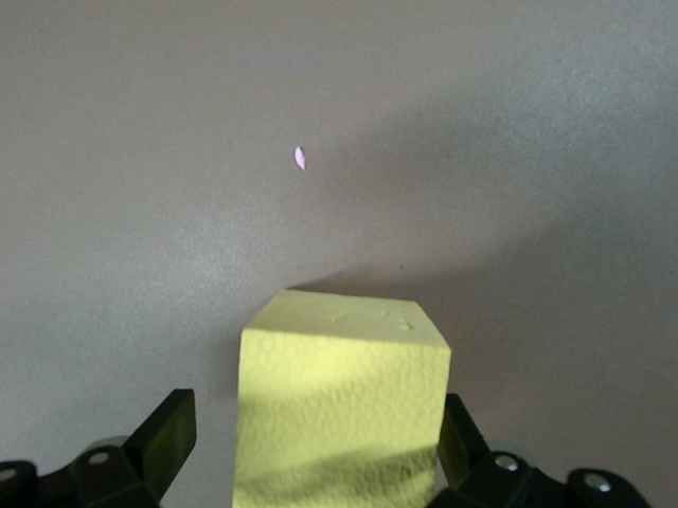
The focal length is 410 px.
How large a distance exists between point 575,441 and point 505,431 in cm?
3.1

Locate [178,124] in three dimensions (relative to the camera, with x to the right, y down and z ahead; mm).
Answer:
(-70, -57, 174)

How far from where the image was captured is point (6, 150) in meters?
0.180

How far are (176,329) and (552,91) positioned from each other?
189mm

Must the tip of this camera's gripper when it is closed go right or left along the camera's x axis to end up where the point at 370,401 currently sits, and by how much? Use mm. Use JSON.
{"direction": "right", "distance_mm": 18}

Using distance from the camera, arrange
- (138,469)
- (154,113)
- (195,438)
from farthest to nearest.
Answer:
(154,113)
(195,438)
(138,469)

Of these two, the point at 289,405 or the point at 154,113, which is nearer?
the point at 289,405

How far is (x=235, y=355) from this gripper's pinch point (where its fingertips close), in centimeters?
4.6

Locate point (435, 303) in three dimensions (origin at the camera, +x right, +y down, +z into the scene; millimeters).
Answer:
(40, 19, 176)

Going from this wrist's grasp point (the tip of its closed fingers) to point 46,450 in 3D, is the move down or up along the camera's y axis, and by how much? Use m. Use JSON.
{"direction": "down", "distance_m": 0.029}

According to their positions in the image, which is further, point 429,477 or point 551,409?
point 551,409

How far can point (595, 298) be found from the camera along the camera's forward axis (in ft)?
0.566

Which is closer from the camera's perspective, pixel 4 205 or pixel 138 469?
pixel 138 469

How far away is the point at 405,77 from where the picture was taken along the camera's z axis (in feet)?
0.549

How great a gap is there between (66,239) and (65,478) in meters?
0.116

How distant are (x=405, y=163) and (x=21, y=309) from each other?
0.185 metres

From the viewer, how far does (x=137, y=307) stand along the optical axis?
0.184 metres

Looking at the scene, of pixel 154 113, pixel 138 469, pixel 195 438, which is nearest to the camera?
pixel 138 469

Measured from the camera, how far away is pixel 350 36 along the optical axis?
0.547 ft

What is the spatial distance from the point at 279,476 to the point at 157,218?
118 mm

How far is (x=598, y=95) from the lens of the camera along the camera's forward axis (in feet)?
0.538

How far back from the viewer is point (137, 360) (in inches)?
7.35

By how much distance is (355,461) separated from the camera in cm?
12.0

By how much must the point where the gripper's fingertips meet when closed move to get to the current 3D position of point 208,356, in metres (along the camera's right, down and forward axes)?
(-0.050, -0.018, 0.020)

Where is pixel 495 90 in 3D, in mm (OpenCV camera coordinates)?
(62, -68, 166)

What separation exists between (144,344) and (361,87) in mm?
148

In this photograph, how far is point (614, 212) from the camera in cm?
16.8
